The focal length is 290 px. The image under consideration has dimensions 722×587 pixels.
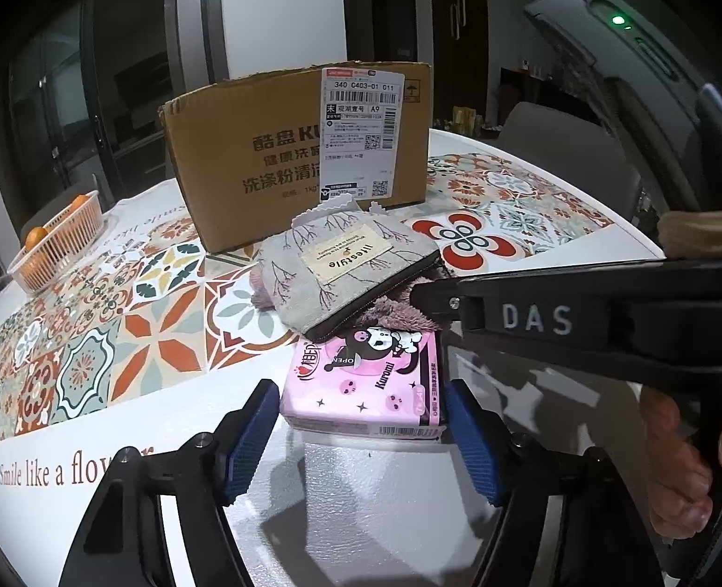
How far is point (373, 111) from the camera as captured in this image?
0.214 meters

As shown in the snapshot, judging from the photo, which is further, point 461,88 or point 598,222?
point 461,88

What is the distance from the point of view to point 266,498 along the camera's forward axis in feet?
0.336

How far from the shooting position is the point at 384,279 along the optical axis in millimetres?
146

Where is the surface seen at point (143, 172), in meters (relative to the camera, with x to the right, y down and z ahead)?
(-2.439, -1.415, 2.342)

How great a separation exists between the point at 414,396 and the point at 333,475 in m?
0.053

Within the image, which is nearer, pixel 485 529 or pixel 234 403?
pixel 485 529

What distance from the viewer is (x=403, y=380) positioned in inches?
4.65

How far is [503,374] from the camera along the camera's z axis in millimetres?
146

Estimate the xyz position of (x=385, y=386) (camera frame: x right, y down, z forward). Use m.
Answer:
(0.010, 0.039, 0.117)

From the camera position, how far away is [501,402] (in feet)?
0.438

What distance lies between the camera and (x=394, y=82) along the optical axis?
20.1cm

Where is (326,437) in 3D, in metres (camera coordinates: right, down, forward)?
(-0.017, 0.070, 0.127)

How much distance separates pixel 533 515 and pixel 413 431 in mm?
71

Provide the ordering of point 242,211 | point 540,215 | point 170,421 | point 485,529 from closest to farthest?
point 485,529, point 170,421, point 242,211, point 540,215

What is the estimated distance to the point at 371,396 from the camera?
114 millimetres

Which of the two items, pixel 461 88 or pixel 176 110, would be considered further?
pixel 461 88

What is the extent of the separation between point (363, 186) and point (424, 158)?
72 mm

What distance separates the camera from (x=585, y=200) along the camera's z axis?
1.120ft

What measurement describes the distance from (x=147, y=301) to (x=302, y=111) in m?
0.213

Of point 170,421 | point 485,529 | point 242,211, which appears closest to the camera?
point 485,529

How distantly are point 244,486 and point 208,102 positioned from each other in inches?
9.39

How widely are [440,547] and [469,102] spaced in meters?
3.105
